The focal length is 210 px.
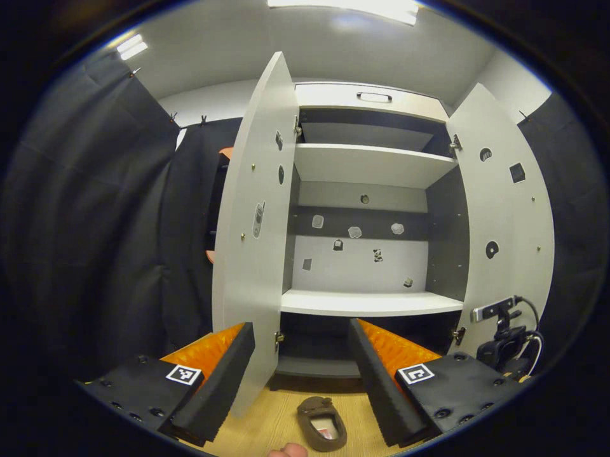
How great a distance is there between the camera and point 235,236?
228 millimetres

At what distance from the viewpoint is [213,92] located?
1.362 meters

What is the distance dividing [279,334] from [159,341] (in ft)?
2.867

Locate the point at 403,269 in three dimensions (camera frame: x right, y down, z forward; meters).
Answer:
(0.377, 0.177, 0.701)

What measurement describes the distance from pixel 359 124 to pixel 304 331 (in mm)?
917

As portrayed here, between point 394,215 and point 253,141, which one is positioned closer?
point 253,141

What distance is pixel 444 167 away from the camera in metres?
0.518

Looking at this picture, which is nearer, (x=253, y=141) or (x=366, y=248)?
(x=253, y=141)

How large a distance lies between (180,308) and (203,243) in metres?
0.466

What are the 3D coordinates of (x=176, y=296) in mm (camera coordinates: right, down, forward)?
(-719, 435, 922)

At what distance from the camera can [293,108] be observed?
48.1 cm

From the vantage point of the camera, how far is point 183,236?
1.019 metres

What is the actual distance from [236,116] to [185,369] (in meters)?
1.626

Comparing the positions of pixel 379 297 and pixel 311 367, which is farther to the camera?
pixel 379 297

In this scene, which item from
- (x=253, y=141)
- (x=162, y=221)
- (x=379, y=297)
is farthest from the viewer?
(x=162, y=221)

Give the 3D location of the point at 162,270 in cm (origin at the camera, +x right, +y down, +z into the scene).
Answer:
(-76.6, 25.7, 88.5)

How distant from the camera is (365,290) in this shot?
0.709m

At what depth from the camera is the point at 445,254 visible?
0.554 metres

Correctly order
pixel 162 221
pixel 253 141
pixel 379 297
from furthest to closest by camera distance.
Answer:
pixel 162 221 → pixel 379 297 → pixel 253 141

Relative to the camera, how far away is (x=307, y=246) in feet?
2.467

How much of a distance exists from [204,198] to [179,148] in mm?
477

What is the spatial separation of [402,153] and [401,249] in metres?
0.404

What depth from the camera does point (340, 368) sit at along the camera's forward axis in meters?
0.458
